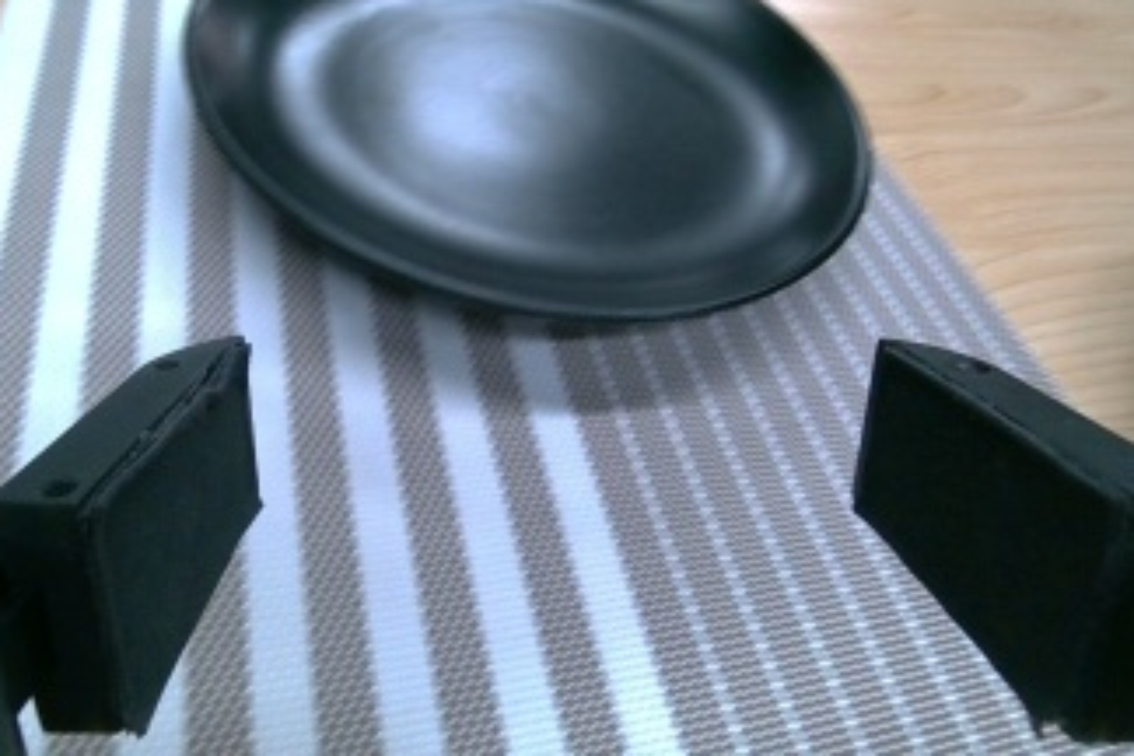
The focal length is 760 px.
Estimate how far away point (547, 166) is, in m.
0.243
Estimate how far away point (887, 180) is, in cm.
27.4
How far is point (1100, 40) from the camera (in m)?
0.382
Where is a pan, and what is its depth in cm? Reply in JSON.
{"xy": [544, 124], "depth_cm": 25.7}
